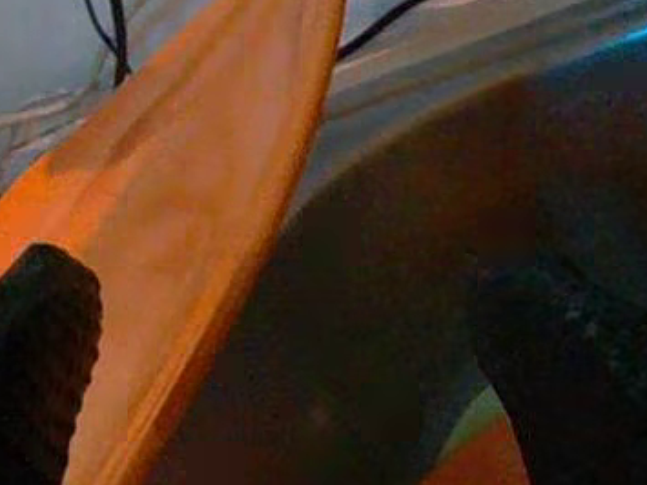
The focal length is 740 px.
- What depth would a depth sensor at the camera report for the surface at (564,405)?
A: 8.3 cm B: 5.4 cm
- A: 8.3 cm
- What is the depth value of the surface at (30,349)?
A: 11.6 cm B: 17.5 cm C: 7.7 cm D: 26.2 cm
- C: 7.7 cm
- Give the depth of the surface at (92,208) relative to the camera.
A: 6.0 cm B: 12.1 cm C: 24.1 cm
- C: 24.1 cm
- Can you estimate how far the surface at (30,349) is from the surface at (575,376)?
A: 5.9 cm B: 12.6 cm
- A: 5.9 cm
- Estimate how far from the lens the surface at (565,298) is.
A: 8.6 cm B: 18.0 cm
- A: 8.6 cm
- Between the surface at (564,405) and the surface at (633,319), how far is it? Give it in cm.
- 1.2 cm
- Compute the depth difference, the surface at (175,234) minus the surface at (633,319).
A: 24.4 cm B: 7.9 cm C: 13.9 cm D: 4.5 cm
- B: 7.9 cm
- Report the depth value at the surface at (575,376).
A: 37.0 cm B: 79.4 cm C: 17.3 cm D: 8.1 cm
- D: 8.1 cm
